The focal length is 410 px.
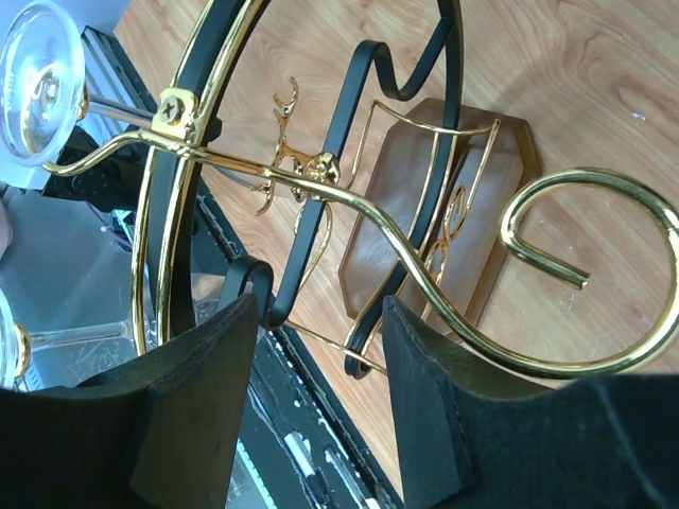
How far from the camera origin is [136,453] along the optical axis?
6.0 cm

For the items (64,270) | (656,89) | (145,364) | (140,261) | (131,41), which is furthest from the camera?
(64,270)

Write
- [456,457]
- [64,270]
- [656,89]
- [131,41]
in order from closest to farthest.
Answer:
[456,457], [656,89], [131,41], [64,270]

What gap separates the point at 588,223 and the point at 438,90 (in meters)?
0.17

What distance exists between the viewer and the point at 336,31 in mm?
423

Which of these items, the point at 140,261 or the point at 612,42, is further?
the point at 612,42

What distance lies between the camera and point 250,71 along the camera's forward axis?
47.9cm

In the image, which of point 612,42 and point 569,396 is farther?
point 612,42

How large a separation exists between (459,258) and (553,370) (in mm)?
266

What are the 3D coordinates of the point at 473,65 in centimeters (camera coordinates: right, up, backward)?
(12.0, 16.3, -35.7)

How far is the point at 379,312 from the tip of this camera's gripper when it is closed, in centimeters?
17.4

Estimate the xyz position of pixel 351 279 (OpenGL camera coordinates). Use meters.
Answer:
(0.015, -0.027, -0.407)

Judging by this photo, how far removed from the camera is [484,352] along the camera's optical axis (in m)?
0.10

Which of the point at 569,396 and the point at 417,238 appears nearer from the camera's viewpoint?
the point at 569,396

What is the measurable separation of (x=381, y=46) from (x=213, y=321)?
0.14 meters

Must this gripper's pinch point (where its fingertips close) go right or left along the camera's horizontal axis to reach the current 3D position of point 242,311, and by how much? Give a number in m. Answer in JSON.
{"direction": "left", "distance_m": 0.022}

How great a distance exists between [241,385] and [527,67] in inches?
13.41

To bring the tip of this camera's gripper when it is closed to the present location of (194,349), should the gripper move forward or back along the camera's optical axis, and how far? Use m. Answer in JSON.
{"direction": "back", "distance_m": 0.056}

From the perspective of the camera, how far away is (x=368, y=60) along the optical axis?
0.18m

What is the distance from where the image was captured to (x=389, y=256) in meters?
0.38

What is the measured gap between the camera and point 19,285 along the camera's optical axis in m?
0.74

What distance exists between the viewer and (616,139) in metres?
0.31

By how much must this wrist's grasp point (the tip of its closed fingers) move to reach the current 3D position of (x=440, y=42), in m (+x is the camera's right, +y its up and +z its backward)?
(0.070, 0.146, -0.100)

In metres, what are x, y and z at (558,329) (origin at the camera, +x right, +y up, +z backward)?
(0.175, -0.061, -0.323)

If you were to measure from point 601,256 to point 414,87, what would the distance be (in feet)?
0.65

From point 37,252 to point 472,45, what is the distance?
750mm

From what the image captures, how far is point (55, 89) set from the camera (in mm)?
177
